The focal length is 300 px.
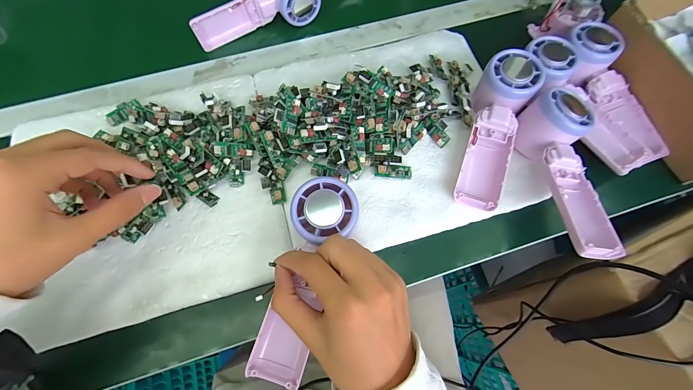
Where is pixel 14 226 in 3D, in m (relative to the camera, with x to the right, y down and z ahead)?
(-0.195, 0.018, 0.178)

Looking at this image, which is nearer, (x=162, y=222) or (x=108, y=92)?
(x=162, y=222)

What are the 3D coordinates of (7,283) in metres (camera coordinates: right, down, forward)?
(-0.200, 0.052, 0.179)

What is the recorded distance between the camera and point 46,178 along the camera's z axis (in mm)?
194

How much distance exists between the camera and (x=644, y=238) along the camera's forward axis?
0.31 m

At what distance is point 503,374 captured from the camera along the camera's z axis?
647 mm

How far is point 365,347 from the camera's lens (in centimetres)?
19.8

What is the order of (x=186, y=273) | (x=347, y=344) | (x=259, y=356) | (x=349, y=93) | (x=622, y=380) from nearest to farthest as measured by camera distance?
(x=347, y=344) → (x=259, y=356) → (x=186, y=273) → (x=349, y=93) → (x=622, y=380)

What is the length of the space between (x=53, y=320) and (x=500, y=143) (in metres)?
0.44

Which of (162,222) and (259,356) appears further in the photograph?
(162,222)

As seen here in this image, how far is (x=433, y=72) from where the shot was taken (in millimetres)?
364

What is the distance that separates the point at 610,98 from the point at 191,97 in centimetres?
47.4

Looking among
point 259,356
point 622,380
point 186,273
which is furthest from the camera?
point 622,380

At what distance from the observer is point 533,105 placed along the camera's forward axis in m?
0.30

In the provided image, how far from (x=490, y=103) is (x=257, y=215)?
0.27 metres

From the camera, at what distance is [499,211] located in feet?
0.98

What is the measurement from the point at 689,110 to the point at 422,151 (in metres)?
0.27

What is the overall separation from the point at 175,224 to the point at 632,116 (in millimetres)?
501

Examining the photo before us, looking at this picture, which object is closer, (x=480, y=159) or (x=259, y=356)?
(x=259, y=356)

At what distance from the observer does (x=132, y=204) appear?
23.4cm

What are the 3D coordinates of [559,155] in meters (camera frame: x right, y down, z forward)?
(0.201, -0.037, 0.284)

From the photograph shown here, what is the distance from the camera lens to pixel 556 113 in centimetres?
28.5

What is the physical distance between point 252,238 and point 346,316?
138 millimetres
